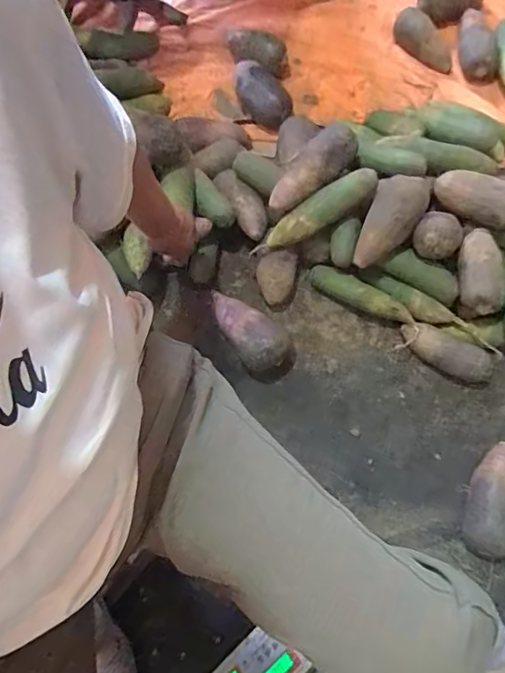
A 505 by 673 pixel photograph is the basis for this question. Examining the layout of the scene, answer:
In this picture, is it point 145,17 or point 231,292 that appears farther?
point 145,17

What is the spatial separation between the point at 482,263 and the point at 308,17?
68.6 cm

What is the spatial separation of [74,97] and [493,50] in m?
1.049

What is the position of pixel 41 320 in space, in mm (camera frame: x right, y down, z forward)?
(-113, -8, 262)

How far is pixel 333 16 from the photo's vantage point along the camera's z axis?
1.086 m

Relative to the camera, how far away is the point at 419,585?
0.390 meters

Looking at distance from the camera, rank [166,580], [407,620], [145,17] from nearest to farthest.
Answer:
[407,620] → [166,580] → [145,17]

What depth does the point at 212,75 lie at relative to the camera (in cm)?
101.2

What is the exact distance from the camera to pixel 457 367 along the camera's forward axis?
0.799m

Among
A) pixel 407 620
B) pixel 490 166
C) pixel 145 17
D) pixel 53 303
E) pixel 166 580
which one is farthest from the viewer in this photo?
pixel 145 17

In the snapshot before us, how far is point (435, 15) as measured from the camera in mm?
1054

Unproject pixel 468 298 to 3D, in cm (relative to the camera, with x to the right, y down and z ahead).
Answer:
(35.3, -6.2, 80.0)

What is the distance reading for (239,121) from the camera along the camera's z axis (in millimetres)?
986

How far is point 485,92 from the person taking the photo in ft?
3.416

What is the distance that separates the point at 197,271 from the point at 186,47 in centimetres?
51.2

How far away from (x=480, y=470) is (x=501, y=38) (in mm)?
897

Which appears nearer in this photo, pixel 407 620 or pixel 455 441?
pixel 407 620

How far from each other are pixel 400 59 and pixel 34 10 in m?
1.034

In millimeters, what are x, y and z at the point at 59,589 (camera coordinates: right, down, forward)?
(-146, 191, 370)

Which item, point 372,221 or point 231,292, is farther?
point 231,292

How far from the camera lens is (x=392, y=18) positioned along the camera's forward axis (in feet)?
3.524

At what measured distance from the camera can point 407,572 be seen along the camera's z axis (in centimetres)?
39.3

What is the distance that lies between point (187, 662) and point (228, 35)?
1.146m
